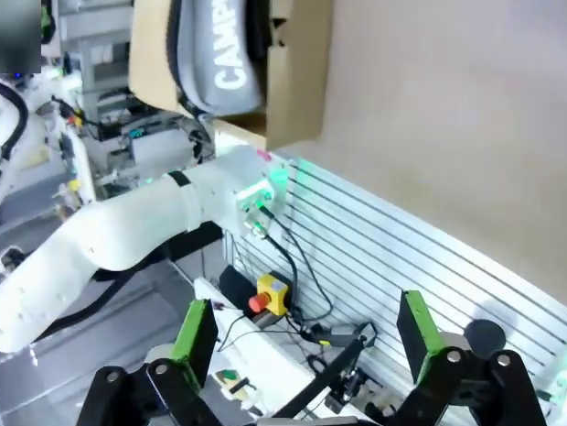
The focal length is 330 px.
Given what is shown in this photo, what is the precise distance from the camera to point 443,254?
0.472 m

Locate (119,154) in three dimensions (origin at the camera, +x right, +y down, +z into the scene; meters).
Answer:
(-1.143, -0.411, 2.111)

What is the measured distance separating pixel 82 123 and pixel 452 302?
6.861ft

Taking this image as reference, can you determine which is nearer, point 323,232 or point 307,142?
point 307,142

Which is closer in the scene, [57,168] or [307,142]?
[307,142]

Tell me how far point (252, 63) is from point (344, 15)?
0.367ft

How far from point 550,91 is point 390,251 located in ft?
1.286

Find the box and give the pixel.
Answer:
(300,74)

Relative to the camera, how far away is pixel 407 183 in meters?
0.326

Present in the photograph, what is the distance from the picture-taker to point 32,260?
0.425m

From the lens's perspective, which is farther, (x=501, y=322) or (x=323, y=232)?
(x=323, y=232)

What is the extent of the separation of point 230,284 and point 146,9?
28.30 inches

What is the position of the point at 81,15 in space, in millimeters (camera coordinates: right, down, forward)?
(-1692, -1666, 2080)

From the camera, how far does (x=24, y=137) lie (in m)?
0.511

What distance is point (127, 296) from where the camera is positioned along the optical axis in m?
3.822

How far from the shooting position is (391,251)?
0.544 metres

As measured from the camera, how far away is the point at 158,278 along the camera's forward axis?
13.238 feet

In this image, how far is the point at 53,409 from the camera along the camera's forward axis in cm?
255.4
